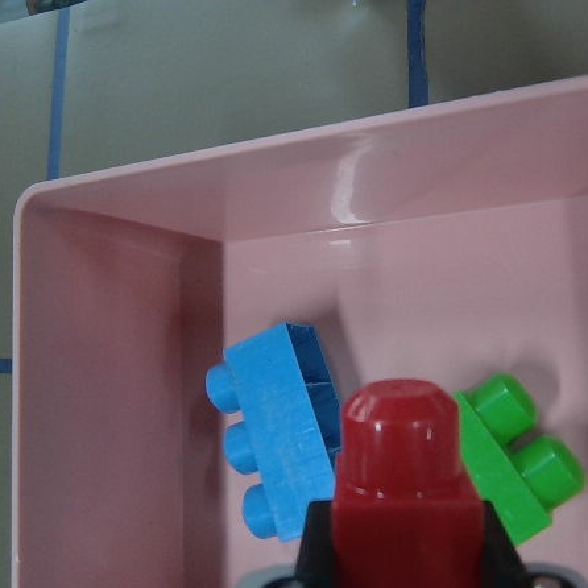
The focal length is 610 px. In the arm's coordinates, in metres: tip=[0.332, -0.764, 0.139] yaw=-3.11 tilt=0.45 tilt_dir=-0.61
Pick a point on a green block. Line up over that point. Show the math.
Green block: at (531, 480)
Spot straight below the gripper: (399, 537)
Error right in the picture: about 0.023 m
Error up in the picture: about 0.003 m
Picture right, in the arm's axes = (cos(yaw), sin(yaw)) = (cos(-3.11), sin(-3.11)) = (-1.000, -0.032)
Picture up, in the arm's axes = (-sin(yaw), cos(yaw)) = (0.032, -1.000)
Move = error right * picture right + error up * picture up = 0.023 * (-1.000, -0.032) + 0.003 * (0.032, -1.000) = (-0.023, -0.004) m
Target = tip + move = (0.332, -0.764) + (-0.023, -0.004) = (0.309, -0.768) m
Length of the move = sqrt((-0.023)^2 + (-0.004)^2) = 0.023 m
Lined up before the move (within 0.02 m)? 0.023 >= 0.02, so no
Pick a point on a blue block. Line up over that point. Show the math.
Blue block: at (270, 376)
Spot straight below the gripper: (399, 537)
Error right in the picture: about -0.091 m
Error up in the picture: about 0.049 m
Picture right, in the arm's axes = (cos(yaw), sin(yaw)) = (cos(-3.11), sin(-3.11)) = (-1.000, -0.032)
Picture up, in the arm's axes = (-sin(yaw), cos(yaw)) = (0.032, -1.000)
Move = error right * picture right + error up * picture up = -0.091 * (-1.000, -0.032) + 0.049 * (0.032, -1.000) = (0.093, -0.046) m
Target = tip + move = (0.332, -0.764) + (0.093, -0.046) = (0.425, -0.810) m
Length of the move = sqrt(0.093^2 + (-0.046)^2) = 0.104 m
Lined up before the move (within 0.02 m)? 0.104 >= 0.02, so no
